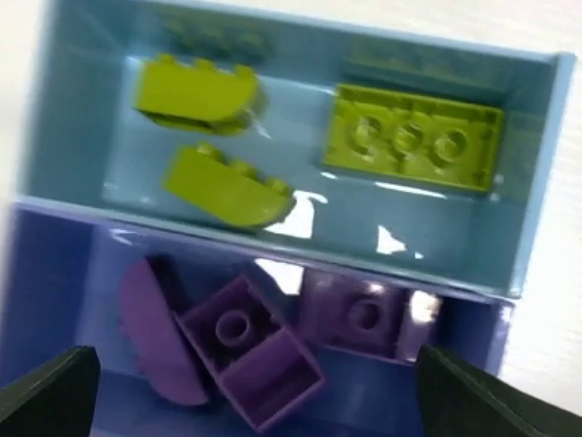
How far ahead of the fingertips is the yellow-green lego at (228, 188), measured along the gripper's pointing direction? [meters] 0.090
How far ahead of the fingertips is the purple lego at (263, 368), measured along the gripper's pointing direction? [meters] 0.037
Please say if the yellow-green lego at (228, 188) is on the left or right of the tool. left
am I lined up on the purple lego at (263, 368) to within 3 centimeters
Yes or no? no
